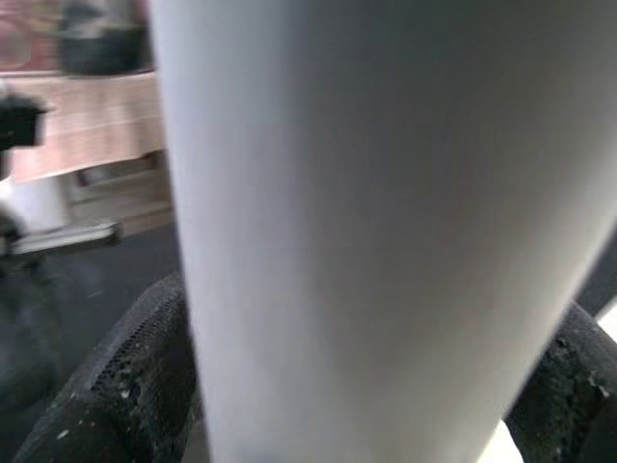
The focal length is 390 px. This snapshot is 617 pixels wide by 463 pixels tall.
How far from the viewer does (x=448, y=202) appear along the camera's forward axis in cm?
4.3

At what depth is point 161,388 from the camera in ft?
0.22

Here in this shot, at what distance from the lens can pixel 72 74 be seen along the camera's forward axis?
88.8cm

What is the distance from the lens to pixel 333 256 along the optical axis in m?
0.05

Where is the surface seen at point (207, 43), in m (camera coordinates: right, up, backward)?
(-0.011, 0.020, -0.042)

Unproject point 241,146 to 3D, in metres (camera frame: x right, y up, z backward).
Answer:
(-0.008, 0.009, -0.045)

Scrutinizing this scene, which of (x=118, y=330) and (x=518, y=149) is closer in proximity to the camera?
(x=518, y=149)

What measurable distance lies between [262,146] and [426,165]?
18mm

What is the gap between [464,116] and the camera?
0.126 ft

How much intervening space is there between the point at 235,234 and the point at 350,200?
0.02 m

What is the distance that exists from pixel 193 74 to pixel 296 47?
1.4 cm

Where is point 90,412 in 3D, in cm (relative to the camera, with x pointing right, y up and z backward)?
(-3.2, -2.7, -5.7)

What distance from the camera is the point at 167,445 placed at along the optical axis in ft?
0.21

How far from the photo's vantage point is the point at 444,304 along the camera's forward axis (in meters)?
0.05

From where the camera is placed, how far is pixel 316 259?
0.05m

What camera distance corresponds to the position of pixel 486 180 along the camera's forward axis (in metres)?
0.04

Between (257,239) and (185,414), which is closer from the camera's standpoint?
(257,239)

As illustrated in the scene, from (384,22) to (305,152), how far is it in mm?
15

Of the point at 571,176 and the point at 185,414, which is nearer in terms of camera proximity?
the point at 571,176

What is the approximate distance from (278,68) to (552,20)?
25mm
